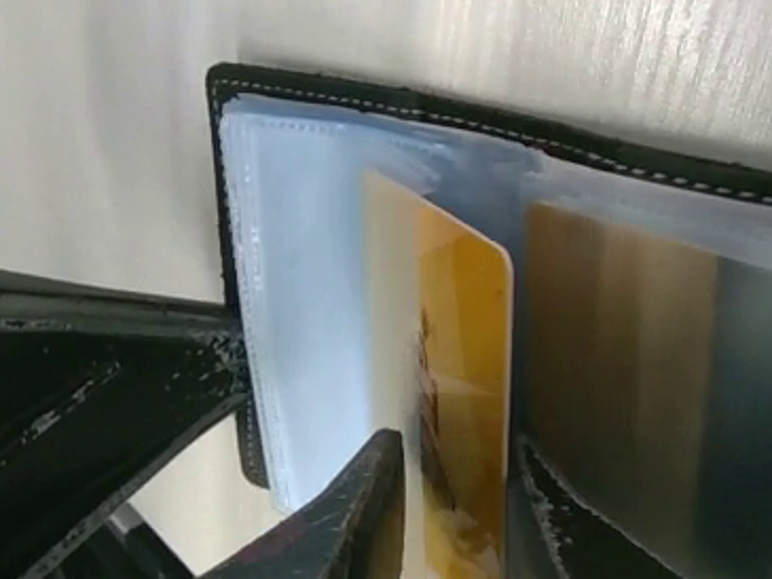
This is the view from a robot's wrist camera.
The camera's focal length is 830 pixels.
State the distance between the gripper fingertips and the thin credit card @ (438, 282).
It's 37 mm.
